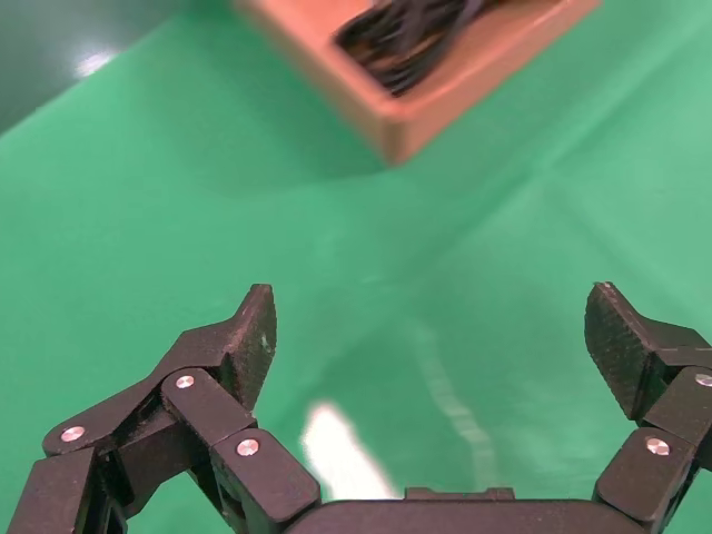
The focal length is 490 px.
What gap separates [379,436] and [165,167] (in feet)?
0.690

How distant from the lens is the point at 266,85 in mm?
322

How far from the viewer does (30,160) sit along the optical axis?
0.329 metres

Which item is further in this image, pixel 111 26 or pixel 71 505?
pixel 111 26

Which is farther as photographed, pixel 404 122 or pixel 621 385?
pixel 404 122

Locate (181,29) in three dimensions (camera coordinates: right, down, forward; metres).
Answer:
(-0.117, -0.161, 0.342)

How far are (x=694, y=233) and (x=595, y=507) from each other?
10.29 inches

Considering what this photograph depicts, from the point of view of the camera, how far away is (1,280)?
0.309 meters

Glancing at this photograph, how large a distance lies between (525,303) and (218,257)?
181 mm

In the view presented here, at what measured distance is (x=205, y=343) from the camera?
0.126 meters

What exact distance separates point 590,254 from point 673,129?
0.100m

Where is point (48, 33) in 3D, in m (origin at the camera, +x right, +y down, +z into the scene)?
(-0.210, -0.161, 0.355)

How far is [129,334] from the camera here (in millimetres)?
289

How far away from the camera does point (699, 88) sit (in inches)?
11.26

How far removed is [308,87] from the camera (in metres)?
0.318

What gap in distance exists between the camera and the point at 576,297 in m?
0.263

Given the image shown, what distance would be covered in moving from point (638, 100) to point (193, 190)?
11.17 inches

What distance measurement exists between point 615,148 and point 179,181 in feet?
0.885

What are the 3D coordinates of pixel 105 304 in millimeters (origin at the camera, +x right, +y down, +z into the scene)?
(-145, 22, 296)

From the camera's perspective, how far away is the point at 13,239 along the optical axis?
31.5cm

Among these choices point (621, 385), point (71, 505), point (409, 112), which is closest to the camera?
point (71, 505)

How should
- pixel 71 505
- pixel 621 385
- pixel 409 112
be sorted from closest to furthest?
pixel 71 505 < pixel 621 385 < pixel 409 112

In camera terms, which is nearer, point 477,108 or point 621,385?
point 621,385
